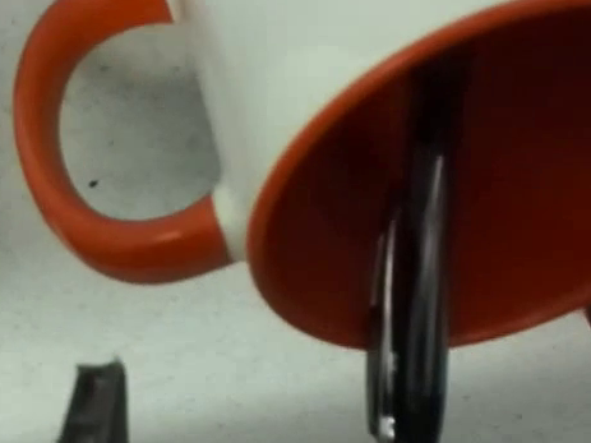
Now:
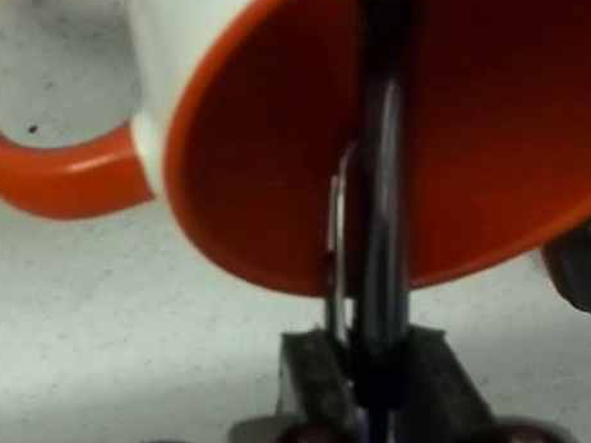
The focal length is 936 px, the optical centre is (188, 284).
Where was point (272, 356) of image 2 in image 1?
[312, 397]
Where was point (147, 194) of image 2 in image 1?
[225, 260]
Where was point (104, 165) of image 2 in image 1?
[187, 235]
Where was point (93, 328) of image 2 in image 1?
[141, 368]
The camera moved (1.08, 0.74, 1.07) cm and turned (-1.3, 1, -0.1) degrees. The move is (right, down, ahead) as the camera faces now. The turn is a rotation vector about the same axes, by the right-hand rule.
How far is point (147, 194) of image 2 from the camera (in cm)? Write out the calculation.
Same point in image 1: (225, 260)
Lens distortion: small
Corrected for the turn = (225, 260) rotated by (1.3, -1, 0.1) degrees = (209, 239)
Parallax in x = 209 - 147 = 62 px
Pixels from centre = 209 - 188 = 21 px
Depth = (focal length * move right - pixels from centre * move ahead) / parallax = (936 * 1.08 - 21 * 1.07) / 62 = (1010.88 - 22.47) / 62 = 988.41 / 62 = 15.9 cm
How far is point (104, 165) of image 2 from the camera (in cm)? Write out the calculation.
Same point in image 1: (187, 235)
Lens distortion: small
Corrected for the turn = (187, 235) rotated by (1.3, -1, 0.1) degrees = (171, 214)
Parallax in x = 171 - 104 = 67 px
Pixels from centre = 171 - 188 = -17 px
Depth = (focal length * move right - pixels from centre * move ahead) / parallax = (936 * 1.08 - (-17) * 1.07) / 67 = (1010.88 - (-18.19)) / 67 = 1029.07 / 67 = 15.4 cm
